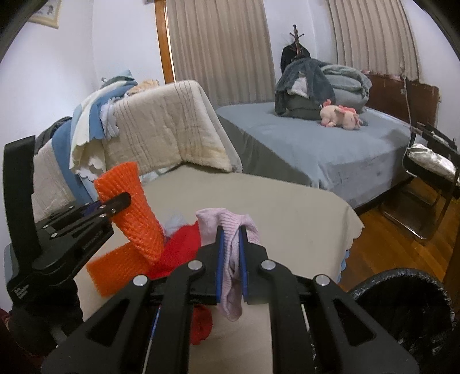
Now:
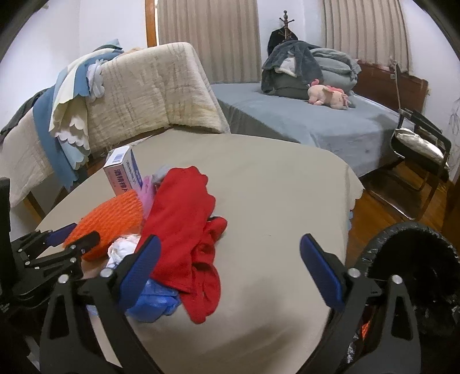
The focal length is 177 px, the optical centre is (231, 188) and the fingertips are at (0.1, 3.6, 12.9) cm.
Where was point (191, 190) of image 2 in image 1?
[196, 250]
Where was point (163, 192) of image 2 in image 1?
[173, 249]
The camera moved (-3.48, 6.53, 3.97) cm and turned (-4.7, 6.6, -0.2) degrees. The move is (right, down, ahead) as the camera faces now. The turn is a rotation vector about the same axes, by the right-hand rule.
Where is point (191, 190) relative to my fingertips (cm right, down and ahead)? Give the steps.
Match in image 1: (196, 250)
Lens distortion: too large to triangulate
Depth ≈ 18.9 cm
Right of the camera = (x - centre x) * depth / focal length = (191 - 231) * 18.9 / 177 = -4.3 cm
Down from the camera = (y - centre y) * depth / focal length = (190 - 188) * 18.9 / 177 = 0.2 cm
From the fingertips = (right, down, depth) - fingertips = (-4.3, 0.2, 18.9) - (0.1, 3.6, 12.9) = (-4.4, -3.4, 6.0) cm
Would the fingertips close on that exact spot? no
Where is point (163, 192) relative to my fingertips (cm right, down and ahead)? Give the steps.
Match in image 1: (173, 249)
Lens distortion: too large to triangulate
Depth ≈ 18.2 cm
Right of the camera ≈ -7.3 cm
Down from the camera ≈ 0.4 cm
From the fingertips = (right, down, depth) - fingertips = (-7.3, 0.4, 18.2) - (0.1, 3.6, 12.9) = (-7.4, -3.2, 5.3) cm
Would the fingertips close on that exact spot? no
